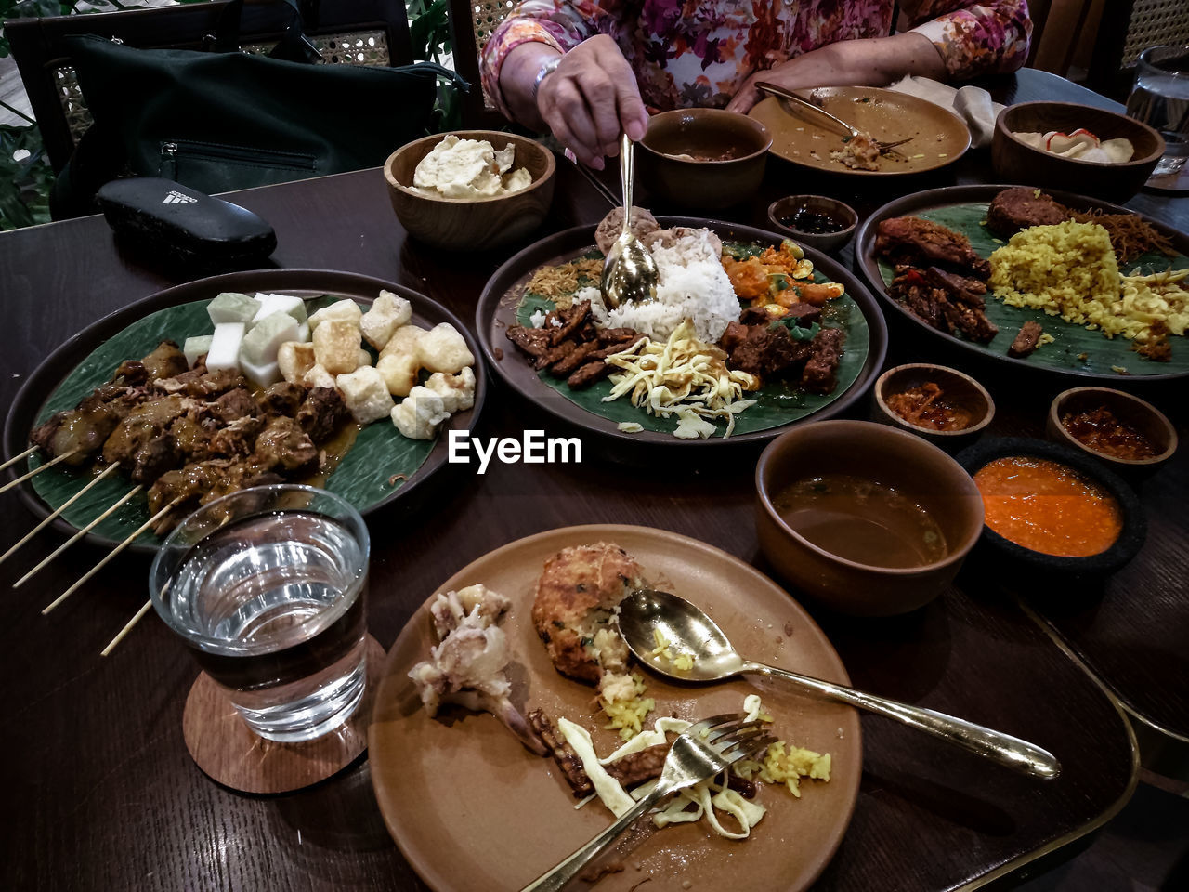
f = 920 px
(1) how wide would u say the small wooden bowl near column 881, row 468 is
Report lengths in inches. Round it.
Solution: 4 inches
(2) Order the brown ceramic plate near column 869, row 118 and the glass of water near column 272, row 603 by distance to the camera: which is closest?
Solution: the glass of water
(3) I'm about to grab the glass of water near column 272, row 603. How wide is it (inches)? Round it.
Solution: 3 inches
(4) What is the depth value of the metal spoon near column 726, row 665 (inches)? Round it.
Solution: 16 inches
